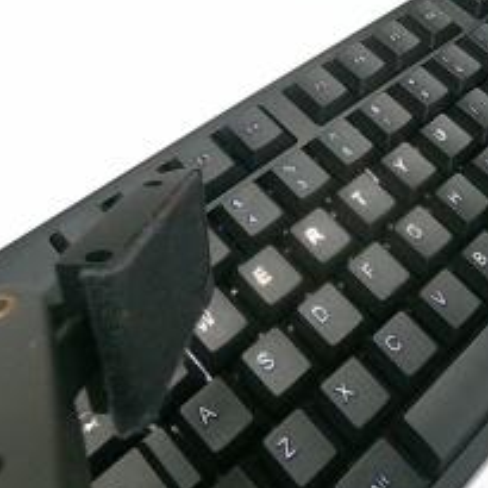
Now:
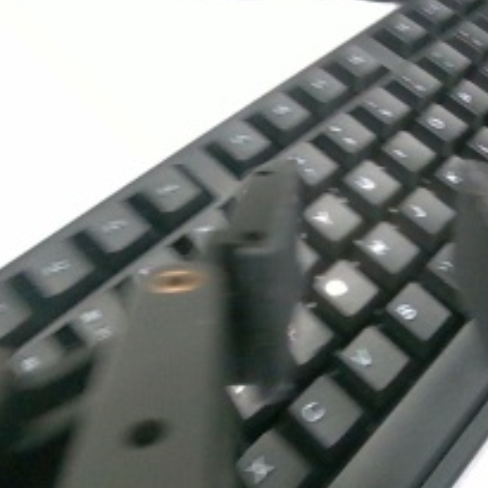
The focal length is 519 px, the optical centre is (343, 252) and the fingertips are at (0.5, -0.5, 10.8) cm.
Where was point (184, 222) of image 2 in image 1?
[270, 160]
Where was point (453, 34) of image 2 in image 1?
out of view
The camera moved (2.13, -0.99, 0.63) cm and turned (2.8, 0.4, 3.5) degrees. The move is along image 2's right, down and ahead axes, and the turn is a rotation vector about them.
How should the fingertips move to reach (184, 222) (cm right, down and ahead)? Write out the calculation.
Match in image 1: (270, 160)
Lens distortion: small
With the camera's turn undone = (270, 160) rotated by (-2.8, -0.4, -3.5) degrees = (262, 191)
Parallax in x = 262 − 184 = 78 px
Pixels from centre = 262 − 343 = -81 px
Depth = (focal length × move right − pixels from centre × move ahead) / parallax = (519 × 2.13 − (-81) × 0.63) / 78 = (1105.47 − (-51.03)) / 78 = 1156.5 / 78 = 14.8 cm
Right of the camera = (x − centre x) × depth / focal length = (184 − 343) × 14.8 / 519 = -4.5 cm
Down from the camera = (y − centre y) × depth / focal length = (222 − 252) × 14.8 / 519 = -0.9 cm
From the fingertips = (right, down, depth) − fingertips = (-4.5, -0.9, 14.8) − (0.5, -0.5, 10.8) = (-5.0, -0.4, 4.0) cm
If I closed now, would that point be between the fingertips? no
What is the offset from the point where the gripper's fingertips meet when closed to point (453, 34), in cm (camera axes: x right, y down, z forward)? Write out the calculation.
Match in image 1: out of view, so can't triangulate
Depth by eye ≈ 20.5 cm
Right of the camera = (x − centre x) × depth / focal length = (453 − 343) × 20.5 / 519 = 4.3 cm
Down from the camera = (y − centre y) × depth / focal length = (34 − 252) × 20.5 / 519 = -8.6 cm
From the fingertips = (right, down, depth) − fingertips = (4.3, -8.6, 20.5) − (0.5, -0.5, 10.8) = (3.8, -8.1, 9.7) cm
If I closed now, would that point be between the fingertips? no
